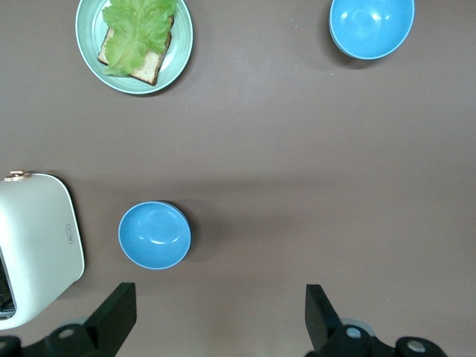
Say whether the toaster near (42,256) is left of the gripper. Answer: yes
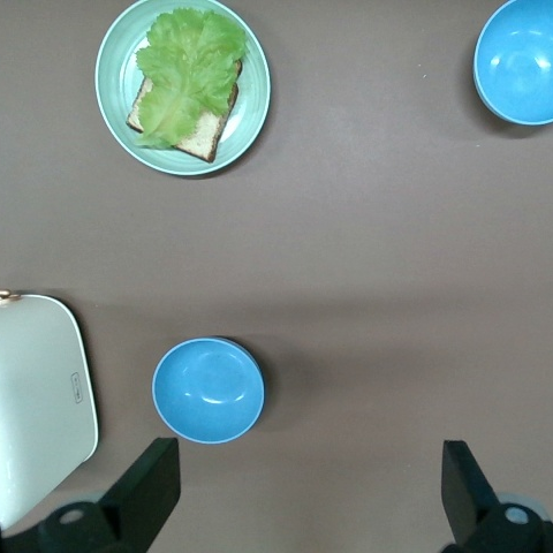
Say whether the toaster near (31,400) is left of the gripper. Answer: yes
